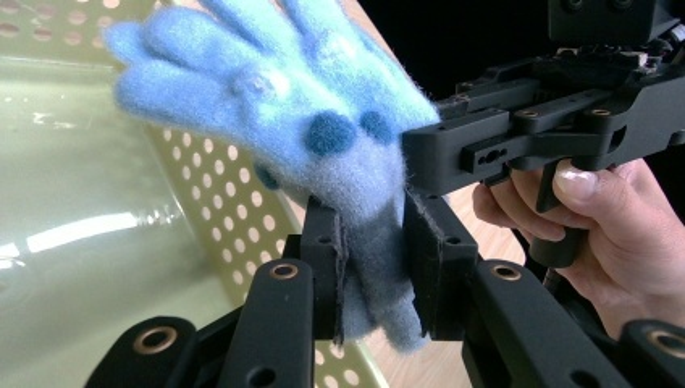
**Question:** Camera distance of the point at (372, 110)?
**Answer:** approximately 0.099 m

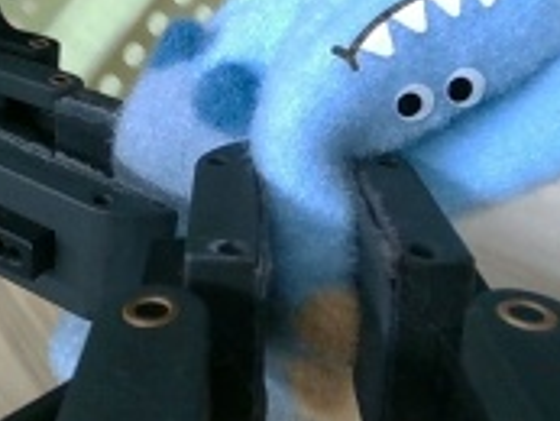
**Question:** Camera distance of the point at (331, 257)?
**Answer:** approximately 0.092 m

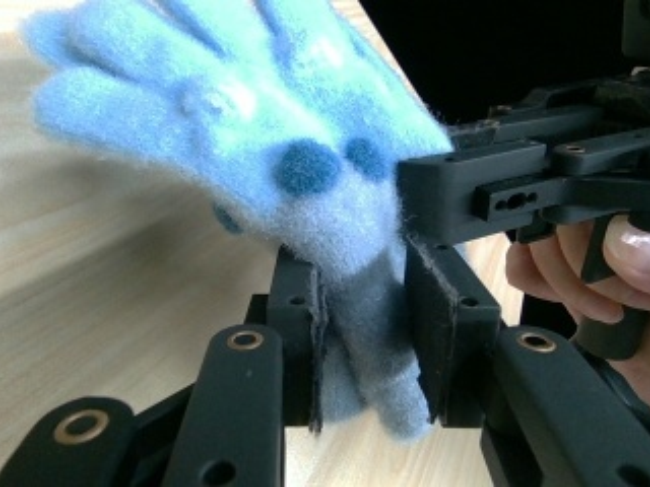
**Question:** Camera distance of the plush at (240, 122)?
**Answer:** approximately 0.087 m

